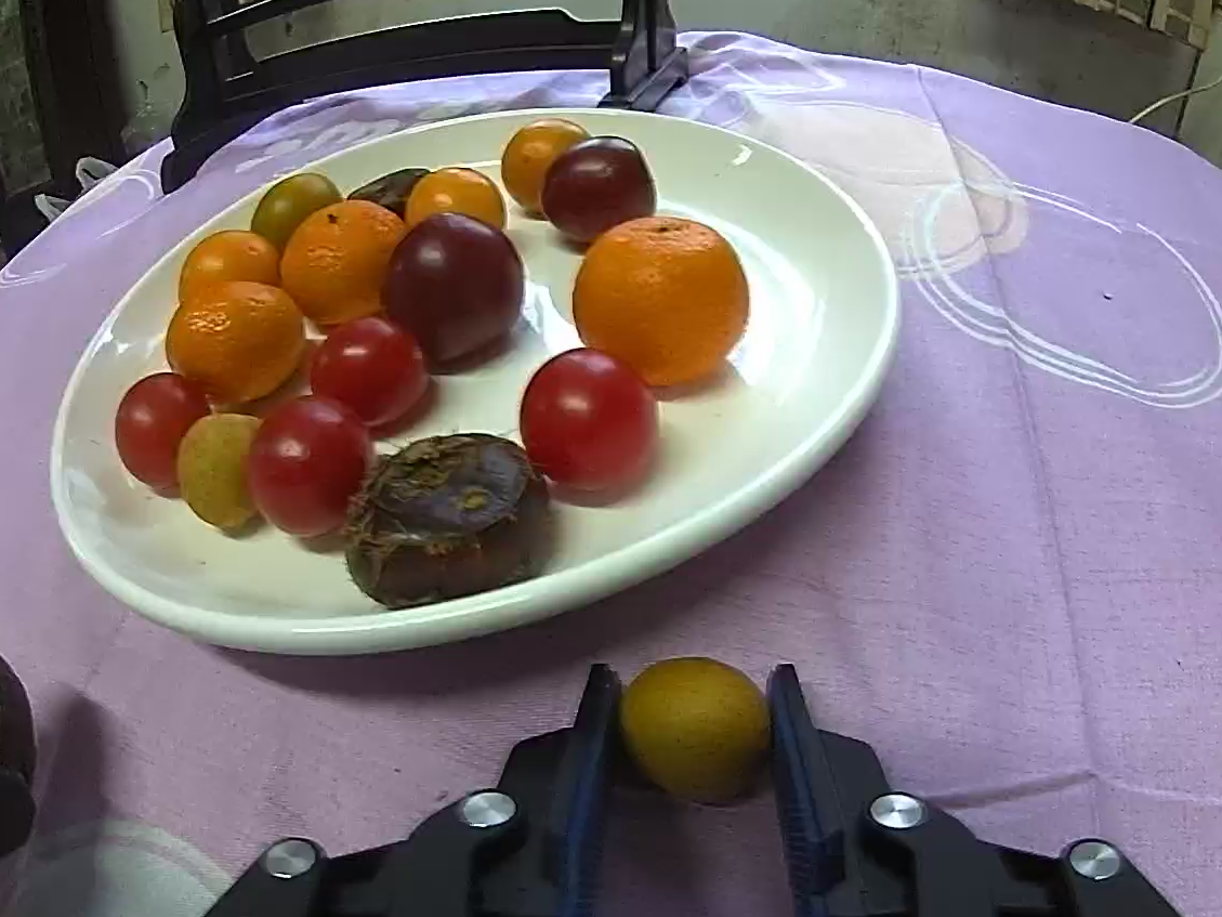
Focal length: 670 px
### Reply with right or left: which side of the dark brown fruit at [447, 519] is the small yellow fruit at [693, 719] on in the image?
right

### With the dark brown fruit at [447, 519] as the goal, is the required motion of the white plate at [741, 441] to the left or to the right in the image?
left

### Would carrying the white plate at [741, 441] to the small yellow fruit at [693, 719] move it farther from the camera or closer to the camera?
closer

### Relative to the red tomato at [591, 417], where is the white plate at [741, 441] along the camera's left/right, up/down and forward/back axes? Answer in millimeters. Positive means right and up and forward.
[31, -2, 23]

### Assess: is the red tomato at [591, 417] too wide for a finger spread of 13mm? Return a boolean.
true

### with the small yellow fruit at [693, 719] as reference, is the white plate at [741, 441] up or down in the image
up

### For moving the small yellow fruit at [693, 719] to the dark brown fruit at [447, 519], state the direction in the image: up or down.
up

